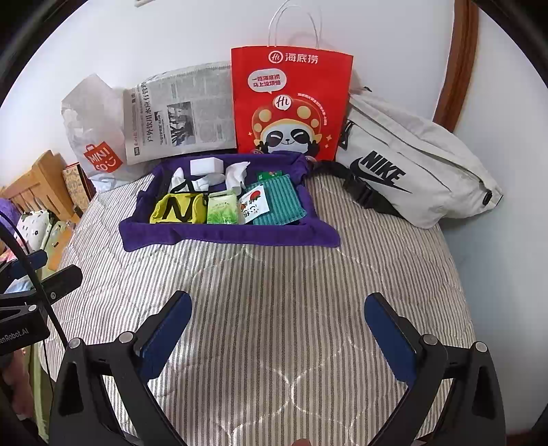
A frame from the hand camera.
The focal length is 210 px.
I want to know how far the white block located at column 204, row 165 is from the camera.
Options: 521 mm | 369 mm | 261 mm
369 mm
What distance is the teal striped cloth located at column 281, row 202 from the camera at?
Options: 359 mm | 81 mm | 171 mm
359 mm
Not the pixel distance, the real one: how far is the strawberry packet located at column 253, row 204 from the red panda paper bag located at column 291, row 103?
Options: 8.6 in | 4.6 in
8.6 in
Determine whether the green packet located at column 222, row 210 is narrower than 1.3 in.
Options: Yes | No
No
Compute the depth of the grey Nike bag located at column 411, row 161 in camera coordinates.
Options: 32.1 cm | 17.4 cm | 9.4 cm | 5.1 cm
32.1 cm
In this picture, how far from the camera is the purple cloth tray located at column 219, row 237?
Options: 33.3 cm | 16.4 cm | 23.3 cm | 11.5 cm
33.3 cm
